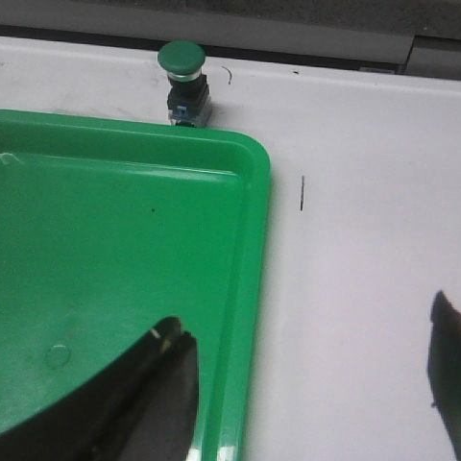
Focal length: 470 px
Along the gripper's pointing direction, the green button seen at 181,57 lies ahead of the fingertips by 307mm.
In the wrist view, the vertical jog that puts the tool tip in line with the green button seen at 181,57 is 59mm up.
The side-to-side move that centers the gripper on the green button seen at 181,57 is 102mm left.
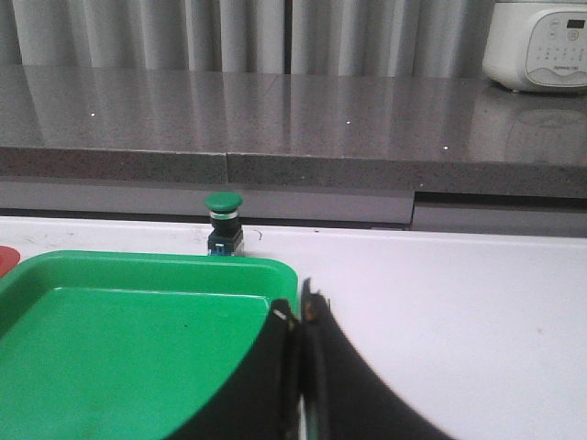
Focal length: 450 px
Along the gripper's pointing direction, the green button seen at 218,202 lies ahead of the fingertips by 321mm.
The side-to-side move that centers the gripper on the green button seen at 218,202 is 76mm left.
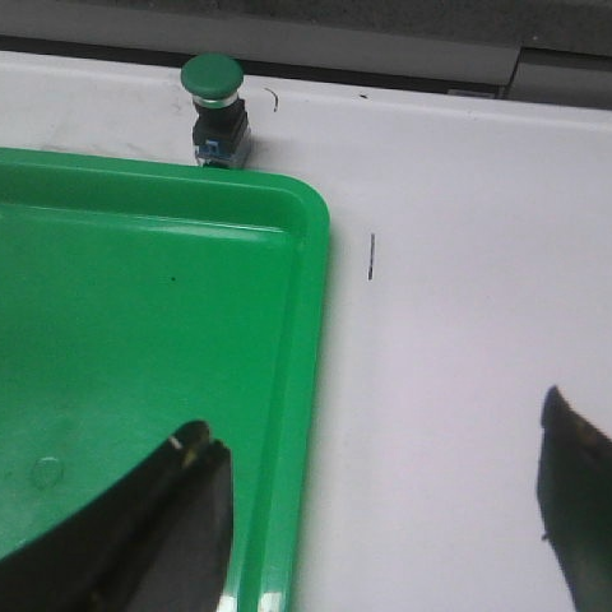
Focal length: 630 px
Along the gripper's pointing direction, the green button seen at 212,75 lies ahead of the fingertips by 309mm.
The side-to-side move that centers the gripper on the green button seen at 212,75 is 101mm left.
